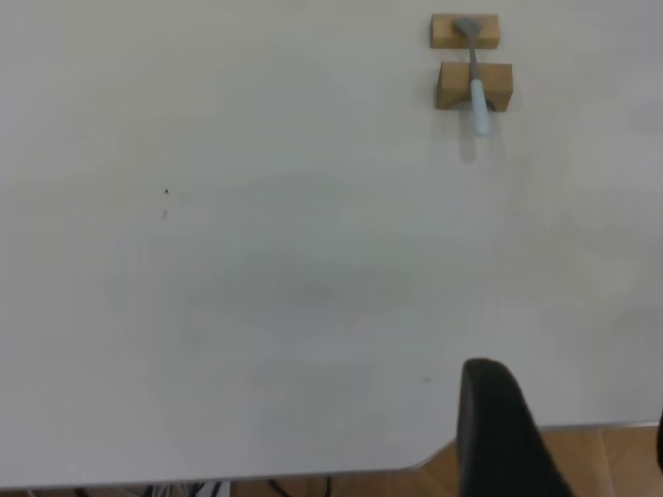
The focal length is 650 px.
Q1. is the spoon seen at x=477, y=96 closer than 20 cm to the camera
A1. No

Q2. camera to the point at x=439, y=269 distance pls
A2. 51.7 cm

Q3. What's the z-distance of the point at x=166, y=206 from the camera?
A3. 55.3 cm

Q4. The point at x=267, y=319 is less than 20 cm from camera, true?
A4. No

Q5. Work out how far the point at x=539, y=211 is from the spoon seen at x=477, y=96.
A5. 11.3 cm

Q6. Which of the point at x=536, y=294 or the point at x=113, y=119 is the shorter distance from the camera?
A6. The point at x=536, y=294

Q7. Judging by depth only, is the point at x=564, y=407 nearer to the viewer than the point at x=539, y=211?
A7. Yes

